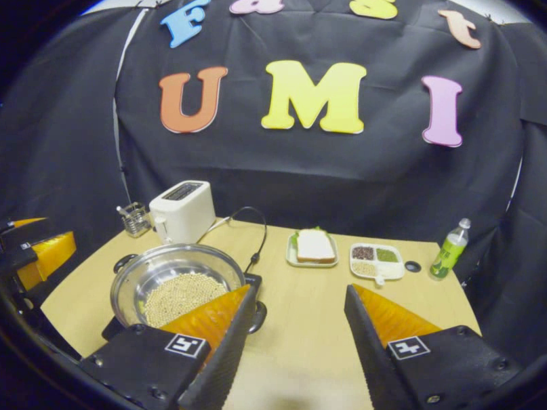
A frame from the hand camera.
Question: please estimate depth for the sandwich plate located at (312, 247)
I need it in centimetres. Leave out the unit.
Answer: 59.8

Question: What's the depth to the pot located at (150, 282), in centimetres? Leave out the unit.
Answer: 36.9

Question: Say how much deeper point (192, 208) sits than the green bottle located at (451, 247). I need it in centimetres. Leave out the unit.
Answer: 21.6

Question: whether the divided dish located at (377, 259) is farther from the viewer than point (169, 339)
Answer yes or no.
Answer: Yes.

Question: How far away from the viewer does point (346, 87) sit, in centimetres? Leave out the unit.
Answer: 62.2

Question: Estimate depth: point (414, 65). I need it in centimetres. Leave out the unit.
Answer: 50.1

Question: How far from the camera would you say point (373, 160) is, in centimetres? Leave out the unit.
Answer: 69.0

Question: How far would I have to move to get from the divided dish located at (377, 259) to the green bottle located at (451, 247) in a straight line, in centimetres? Leave out the unit.
Answer: 22.2

